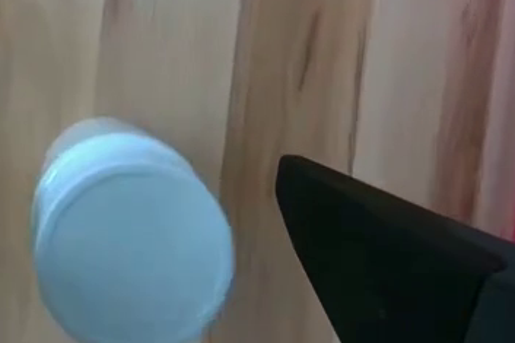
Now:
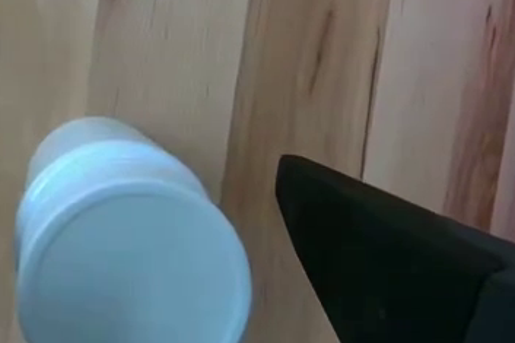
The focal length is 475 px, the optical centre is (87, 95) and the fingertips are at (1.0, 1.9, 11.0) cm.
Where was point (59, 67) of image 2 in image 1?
[68, 72]
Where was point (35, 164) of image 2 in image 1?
[48, 158]
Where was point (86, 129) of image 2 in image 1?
[94, 126]
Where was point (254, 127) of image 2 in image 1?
[249, 123]
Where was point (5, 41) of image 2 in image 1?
[19, 48]
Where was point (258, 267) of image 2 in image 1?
[247, 249]
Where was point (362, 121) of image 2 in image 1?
[350, 116]
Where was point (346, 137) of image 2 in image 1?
[335, 130]
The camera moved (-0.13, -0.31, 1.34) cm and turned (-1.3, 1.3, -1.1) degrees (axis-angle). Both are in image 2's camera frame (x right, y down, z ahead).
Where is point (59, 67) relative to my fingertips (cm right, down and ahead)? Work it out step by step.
Match in image 1: (68, 72)
Lens distortion: small
Corrected for the turn = (68, 72) rotated by (1.3, -1.3, 1.1) degrees = (58, 61)
Shift in y = 61 − 67 = -6 px, too small to triangulate
Depth ≈ 13.6 cm
Right of the camera = (x − centre x) × depth ÷ focal length = (59 − 87) × 13.6 ÷ 475 = -0.8 cm
Down from the camera = (y − centre y) × depth ÷ focal length = (67 − 95) × 13.6 ÷ 475 = -0.8 cm
From the fingertips = (right, down, depth) − fingertips = (-0.8, -0.8, 13.6) − (1.0, 1.9, 11.0) = (-1.8, -2.7, 2.6) cm
If I closed now, would that point be between the fingertips? no
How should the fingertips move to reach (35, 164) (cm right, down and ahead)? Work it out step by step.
Match in image 1: (48, 158)
Lens distortion: small
Corrected for the turn = (48, 158) rotated by (1.3, -1.3, 1.1) degrees = (36, 146)
Shift in y = 146 − 164 = -18 px
Pixels from centre = 146 − 95 = 51 px
Depth = (focal length × move down − pixels from centre × move ahead) ÷ shift = (475 × (-0.31) − 51 × 1.34) ÷ (-18) = (-147.25 − 68.34) ÷ (-18) = -215.59 ÷ (-18) = 12.0 cm
Right of the camera = (x − centre x) × depth ÷ focal length = (35 − 87) × 12.0 ÷ 475 = -1.3 cm
Down from the camera = (y − centre y) × depth ÷ focal length = (164 − 95) × 12.0 ÷ 475 = 1.7 cm
From the fingertips = (right, down, depth) − fingertips = (-1.3, 1.7, 12.0) − (1.0, 1.9, 11.0) = (-2.3, -0.2, 1.0) cm
If I closed now, would that point be between the fingertips? maybe
